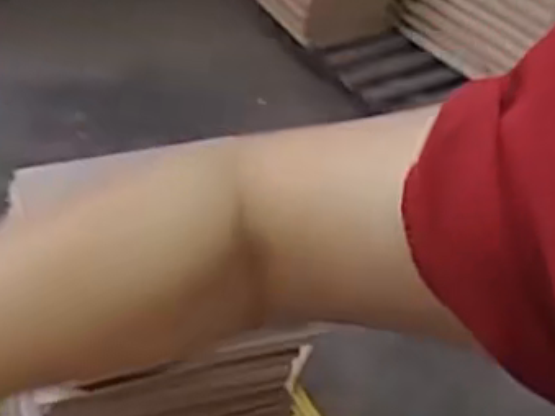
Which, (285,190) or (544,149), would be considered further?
(285,190)

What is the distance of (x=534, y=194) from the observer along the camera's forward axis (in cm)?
24.6

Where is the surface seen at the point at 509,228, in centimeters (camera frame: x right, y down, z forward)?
(6.3, 0.5, 25.7)

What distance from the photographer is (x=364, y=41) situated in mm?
2151

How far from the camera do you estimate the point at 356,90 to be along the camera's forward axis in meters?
2.205

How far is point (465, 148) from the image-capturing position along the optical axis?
269 mm

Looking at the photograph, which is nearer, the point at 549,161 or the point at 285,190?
the point at 549,161

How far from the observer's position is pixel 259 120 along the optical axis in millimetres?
2039

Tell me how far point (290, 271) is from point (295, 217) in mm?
24

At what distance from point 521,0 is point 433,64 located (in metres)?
0.427

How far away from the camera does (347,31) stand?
6.947 ft

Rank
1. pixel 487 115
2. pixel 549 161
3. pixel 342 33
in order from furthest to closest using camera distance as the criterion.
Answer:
pixel 342 33 > pixel 487 115 > pixel 549 161

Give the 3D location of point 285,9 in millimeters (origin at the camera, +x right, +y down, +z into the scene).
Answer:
(19, -490, 2238)

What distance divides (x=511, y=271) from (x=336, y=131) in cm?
11.3

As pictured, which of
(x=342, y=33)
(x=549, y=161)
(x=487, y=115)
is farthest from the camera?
(x=342, y=33)

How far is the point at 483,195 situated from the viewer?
262 mm

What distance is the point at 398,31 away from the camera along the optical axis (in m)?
2.201

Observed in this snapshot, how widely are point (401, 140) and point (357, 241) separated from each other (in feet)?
0.148

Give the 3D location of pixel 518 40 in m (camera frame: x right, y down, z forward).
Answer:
(0.606, -0.428, 2.376)

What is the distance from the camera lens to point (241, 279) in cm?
36.5

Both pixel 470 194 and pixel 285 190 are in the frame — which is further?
pixel 285 190

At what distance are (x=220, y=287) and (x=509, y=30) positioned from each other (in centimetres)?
214.5

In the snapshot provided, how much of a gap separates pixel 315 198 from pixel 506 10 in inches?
84.00
